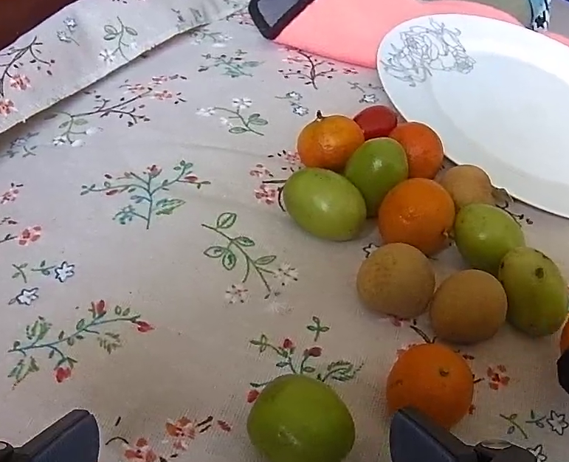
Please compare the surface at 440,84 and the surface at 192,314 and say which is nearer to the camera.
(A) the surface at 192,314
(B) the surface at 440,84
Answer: (A) the surface at 192,314
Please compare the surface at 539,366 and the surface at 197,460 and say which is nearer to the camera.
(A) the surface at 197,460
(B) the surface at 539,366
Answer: (A) the surface at 197,460
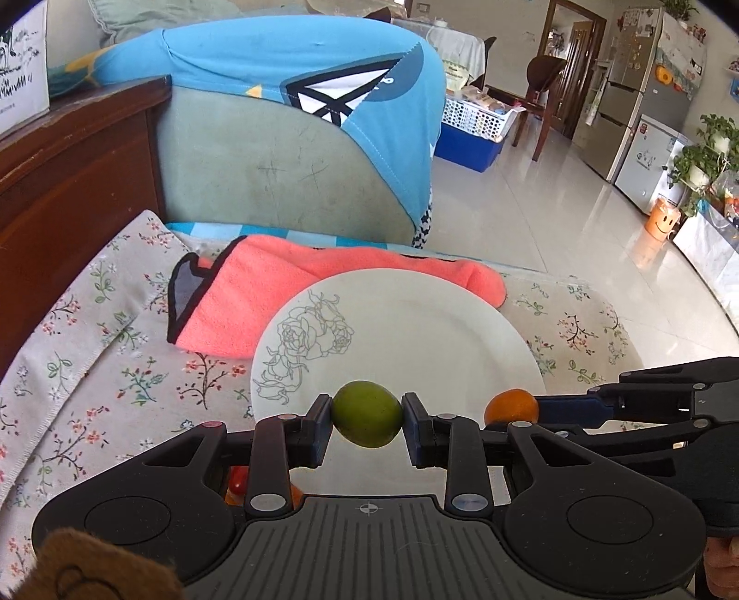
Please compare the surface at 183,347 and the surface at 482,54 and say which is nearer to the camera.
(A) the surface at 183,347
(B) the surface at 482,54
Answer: (A) the surface at 183,347
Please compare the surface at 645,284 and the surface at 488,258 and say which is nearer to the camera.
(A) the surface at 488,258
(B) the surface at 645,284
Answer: (A) the surface at 488,258
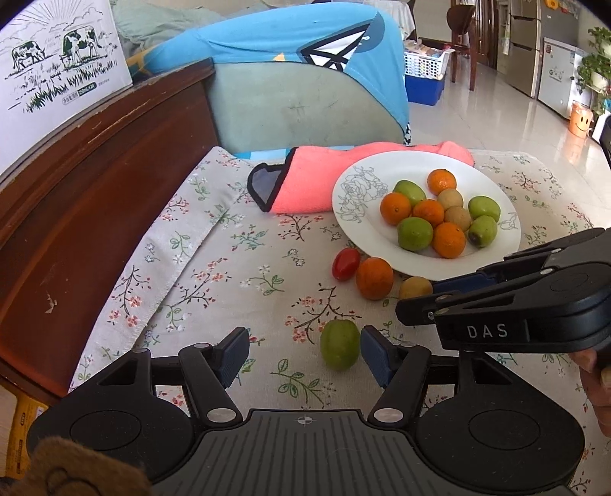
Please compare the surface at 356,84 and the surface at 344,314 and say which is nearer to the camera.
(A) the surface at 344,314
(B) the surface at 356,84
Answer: (A) the surface at 344,314
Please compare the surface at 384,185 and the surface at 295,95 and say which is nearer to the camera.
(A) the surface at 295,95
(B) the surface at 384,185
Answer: (B) the surface at 384,185
